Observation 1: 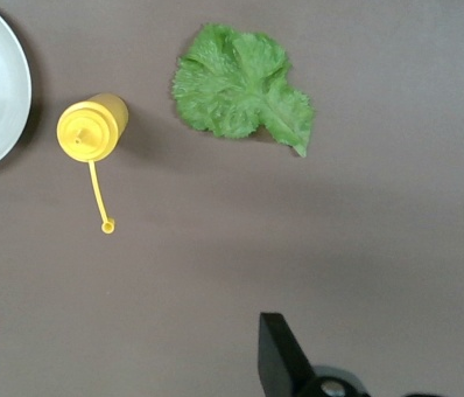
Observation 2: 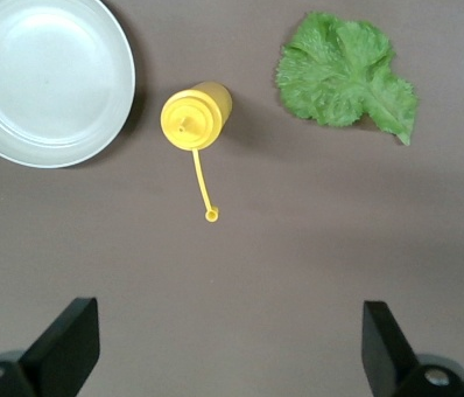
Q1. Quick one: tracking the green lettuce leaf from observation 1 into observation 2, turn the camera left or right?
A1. Right

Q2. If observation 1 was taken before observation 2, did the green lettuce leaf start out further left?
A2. Yes

